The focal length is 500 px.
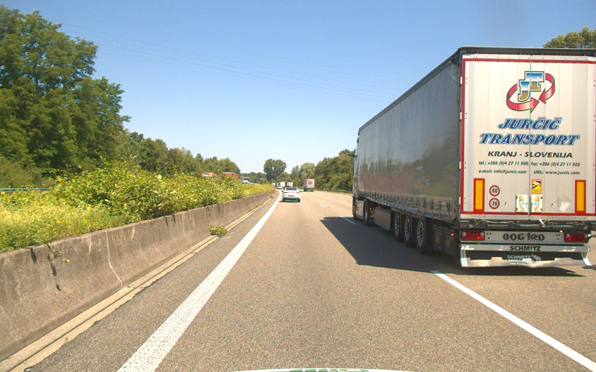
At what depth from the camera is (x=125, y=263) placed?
7858mm

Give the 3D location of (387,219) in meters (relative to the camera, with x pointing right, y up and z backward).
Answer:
(2.71, -1.11, -16.15)

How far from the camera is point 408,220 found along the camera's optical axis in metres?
13.2

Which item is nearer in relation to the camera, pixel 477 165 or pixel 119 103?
pixel 477 165

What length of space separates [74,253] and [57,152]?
5312 centimetres

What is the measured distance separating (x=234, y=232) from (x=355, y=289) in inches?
360

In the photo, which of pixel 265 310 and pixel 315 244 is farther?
pixel 315 244

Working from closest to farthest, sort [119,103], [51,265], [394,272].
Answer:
[51,265] < [394,272] < [119,103]

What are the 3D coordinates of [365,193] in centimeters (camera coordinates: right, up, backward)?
(254, -41, -2045)

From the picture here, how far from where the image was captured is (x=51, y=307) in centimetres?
530

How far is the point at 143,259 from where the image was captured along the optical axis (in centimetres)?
871

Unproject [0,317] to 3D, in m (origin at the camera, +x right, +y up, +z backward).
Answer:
(-2.73, -1.16, -4.53)

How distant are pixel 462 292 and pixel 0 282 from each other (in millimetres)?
5899

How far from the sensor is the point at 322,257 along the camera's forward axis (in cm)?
1075

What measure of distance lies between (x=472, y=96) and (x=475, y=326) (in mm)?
3975

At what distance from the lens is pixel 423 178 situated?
1103 cm

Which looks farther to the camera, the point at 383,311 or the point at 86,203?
the point at 86,203

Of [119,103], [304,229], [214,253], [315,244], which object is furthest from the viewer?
[119,103]

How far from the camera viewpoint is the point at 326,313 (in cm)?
606

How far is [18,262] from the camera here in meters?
4.97

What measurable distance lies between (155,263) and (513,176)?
625 cm

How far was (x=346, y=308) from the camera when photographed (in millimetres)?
6255

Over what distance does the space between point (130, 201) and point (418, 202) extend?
20.6 feet
